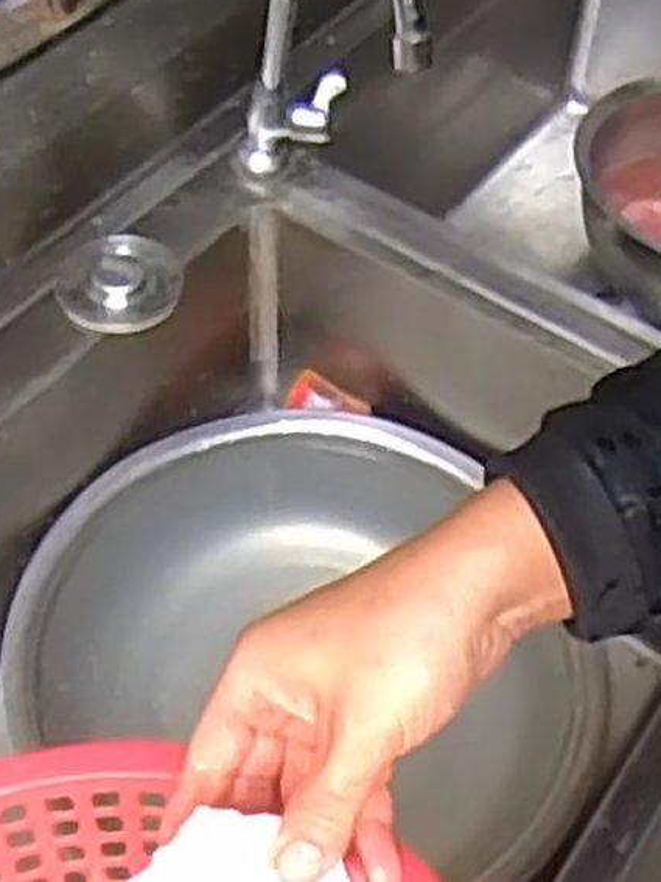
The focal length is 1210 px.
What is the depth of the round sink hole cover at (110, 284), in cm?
83.2
